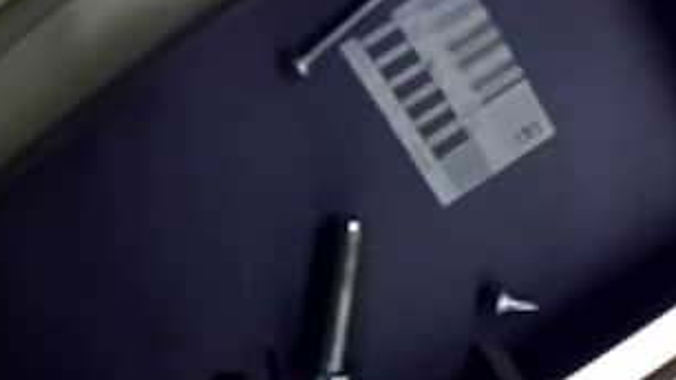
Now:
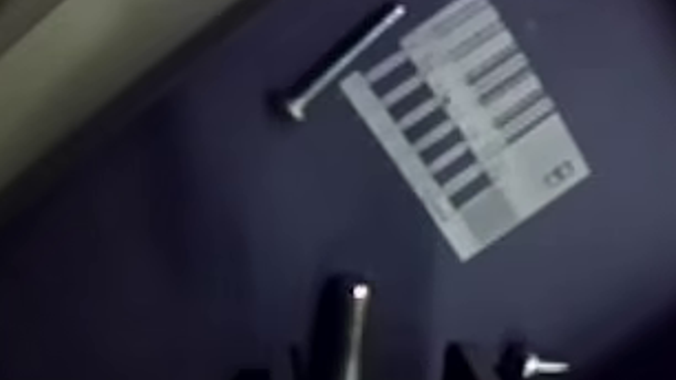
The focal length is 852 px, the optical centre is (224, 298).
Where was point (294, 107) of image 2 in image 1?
[301, 64]
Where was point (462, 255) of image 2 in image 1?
[443, 200]
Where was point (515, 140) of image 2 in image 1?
[489, 101]
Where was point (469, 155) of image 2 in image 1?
[449, 113]
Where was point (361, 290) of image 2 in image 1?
[354, 225]
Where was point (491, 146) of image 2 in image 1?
[468, 106]
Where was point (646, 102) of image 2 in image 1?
[604, 72]
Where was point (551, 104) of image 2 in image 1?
[520, 72]
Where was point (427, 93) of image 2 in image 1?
[414, 58]
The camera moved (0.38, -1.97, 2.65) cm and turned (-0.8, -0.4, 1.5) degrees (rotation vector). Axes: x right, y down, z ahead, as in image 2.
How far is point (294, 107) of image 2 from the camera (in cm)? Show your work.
In image 1: (301, 64)
Lens distortion: too large to triangulate
Depth by eye ≈ 16.2 cm
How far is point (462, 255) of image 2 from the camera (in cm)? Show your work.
In image 1: (443, 200)
Lens distortion: too large to triangulate
Depth by eye ≈ 18.3 cm
